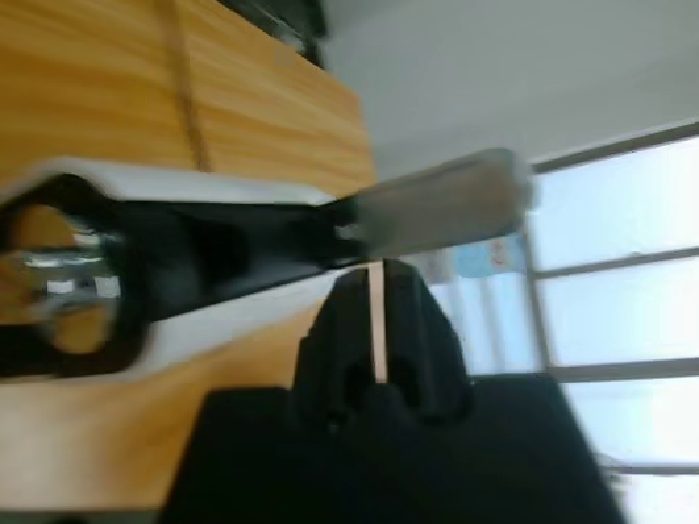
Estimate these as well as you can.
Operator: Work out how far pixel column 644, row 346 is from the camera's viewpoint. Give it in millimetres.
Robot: 1949 millimetres.
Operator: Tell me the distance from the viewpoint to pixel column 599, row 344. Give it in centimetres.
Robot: It's roughly 203.6 centimetres from the lens.
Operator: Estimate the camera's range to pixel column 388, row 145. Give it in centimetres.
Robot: Depth: 229.9 centimetres.
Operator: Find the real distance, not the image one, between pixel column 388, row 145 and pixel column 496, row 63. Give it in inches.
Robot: The distance is about 26.0 inches.
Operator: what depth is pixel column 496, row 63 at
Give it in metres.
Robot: 2.020 metres from the camera.
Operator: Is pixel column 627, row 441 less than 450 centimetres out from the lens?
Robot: yes
